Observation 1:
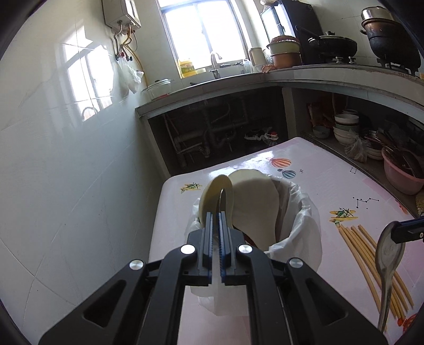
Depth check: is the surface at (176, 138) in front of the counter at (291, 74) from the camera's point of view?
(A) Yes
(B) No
B
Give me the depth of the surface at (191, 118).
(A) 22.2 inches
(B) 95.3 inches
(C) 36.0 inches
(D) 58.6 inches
D
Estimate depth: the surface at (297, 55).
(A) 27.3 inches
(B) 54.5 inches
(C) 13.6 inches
A
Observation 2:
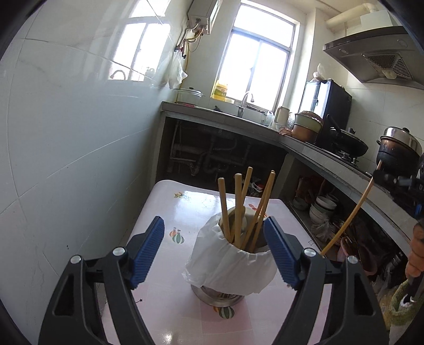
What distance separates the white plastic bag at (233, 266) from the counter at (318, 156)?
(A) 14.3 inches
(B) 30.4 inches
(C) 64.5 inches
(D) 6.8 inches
B
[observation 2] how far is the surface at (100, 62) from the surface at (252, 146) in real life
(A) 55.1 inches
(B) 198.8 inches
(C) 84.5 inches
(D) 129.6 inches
A
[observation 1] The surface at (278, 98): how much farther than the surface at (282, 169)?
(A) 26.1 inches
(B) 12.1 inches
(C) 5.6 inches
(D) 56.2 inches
A
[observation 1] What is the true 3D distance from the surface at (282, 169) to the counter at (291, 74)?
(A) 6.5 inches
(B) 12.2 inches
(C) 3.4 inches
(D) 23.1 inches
D
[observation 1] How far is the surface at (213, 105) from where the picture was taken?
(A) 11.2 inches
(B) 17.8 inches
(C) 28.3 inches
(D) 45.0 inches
D
